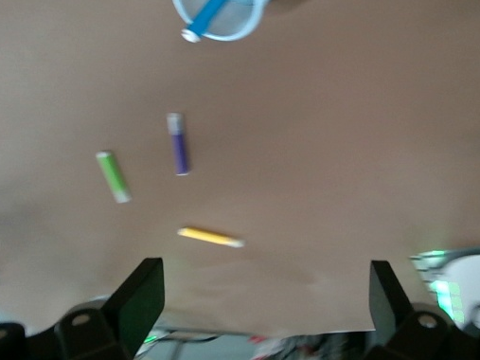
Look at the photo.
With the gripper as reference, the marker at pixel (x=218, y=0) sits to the left.
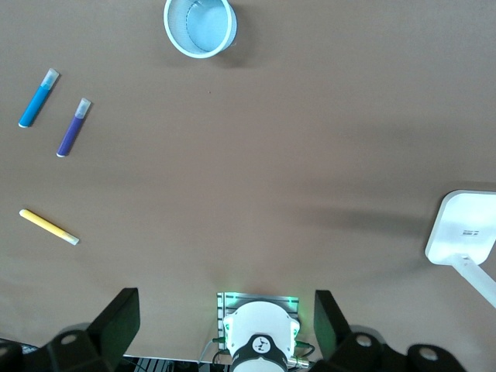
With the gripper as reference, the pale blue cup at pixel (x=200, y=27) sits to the left.
